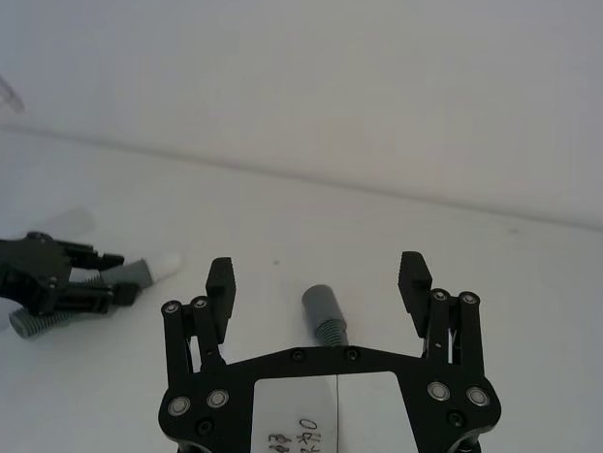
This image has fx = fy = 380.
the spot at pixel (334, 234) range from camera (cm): 42.0
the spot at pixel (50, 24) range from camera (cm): 42.2
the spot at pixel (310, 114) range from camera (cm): 42.8
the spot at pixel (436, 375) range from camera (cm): 11.0
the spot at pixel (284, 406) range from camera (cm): 10.3
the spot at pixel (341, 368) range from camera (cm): 11.3
